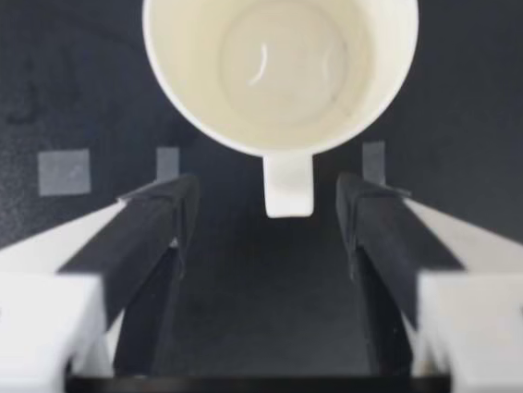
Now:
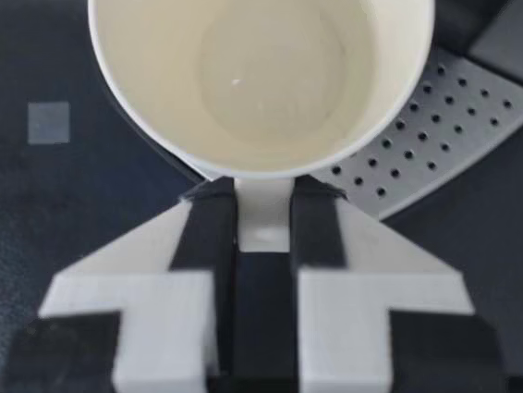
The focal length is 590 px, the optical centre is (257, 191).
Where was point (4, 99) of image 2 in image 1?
out of view
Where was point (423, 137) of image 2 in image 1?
out of view
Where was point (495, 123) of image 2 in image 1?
out of view
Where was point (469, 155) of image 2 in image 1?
out of view
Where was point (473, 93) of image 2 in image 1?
out of view
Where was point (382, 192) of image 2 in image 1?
out of view
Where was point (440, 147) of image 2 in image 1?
out of view
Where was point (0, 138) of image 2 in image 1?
out of view
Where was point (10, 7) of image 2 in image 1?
out of view
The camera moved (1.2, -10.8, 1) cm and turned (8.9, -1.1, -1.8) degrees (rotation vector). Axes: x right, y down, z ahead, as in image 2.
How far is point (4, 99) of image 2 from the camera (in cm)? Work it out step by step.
Match in image 1: out of view, so can't triangulate
Depth ≈ 26.8 cm
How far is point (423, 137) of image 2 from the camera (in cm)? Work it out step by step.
Match in image 1: out of view, so can't triangulate
Depth ≈ 22.5 cm
